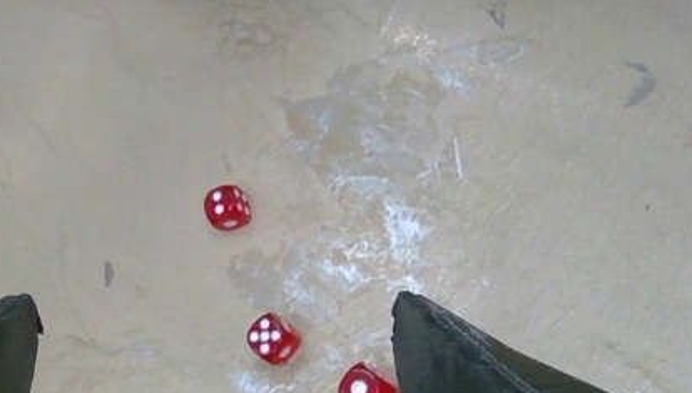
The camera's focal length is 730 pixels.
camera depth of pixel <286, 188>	14.3 inches
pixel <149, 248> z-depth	15.1 inches
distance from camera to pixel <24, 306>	5.1 inches
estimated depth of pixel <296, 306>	13.4 inches
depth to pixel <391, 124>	13.8 inches
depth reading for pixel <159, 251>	15.0 inches
